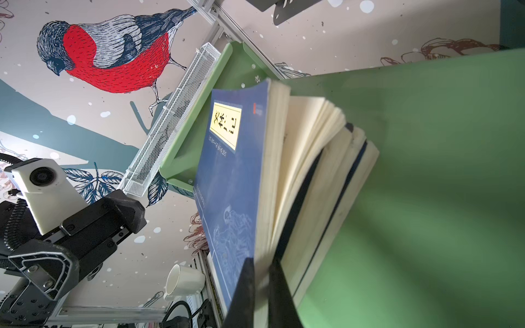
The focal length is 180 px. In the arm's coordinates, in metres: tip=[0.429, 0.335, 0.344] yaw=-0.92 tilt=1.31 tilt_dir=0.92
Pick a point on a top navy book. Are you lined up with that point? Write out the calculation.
Top navy book: pixel (230, 184)
Spot straight below the gripper: (303, 278)
Gap right in the image ≈ -0.024 m
Gap up in the image ≈ 0.055 m
Image right, in the arm's axes = (cos(yaw), sin(yaw)) = (cos(-0.92), sin(-0.92)) = (0.606, -0.796)
Image up, in the arm's axes = (-sin(yaw), cos(yaw)) = (0.796, 0.606)
Move = gap right × image right + gap up × image up = -0.024 × (0.606, -0.796) + 0.055 × (0.796, 0.606) = (0.029, 0.052) m
Target = tip + move = (0.429, 0.335) + (0.029, 0.052) = (0.458, 0.387) m
Length of the move = √(0.029² + 0.052²) = 0.060 m
Lined up (within 0.02 m)? 0.060 ≥ 0.02, so no
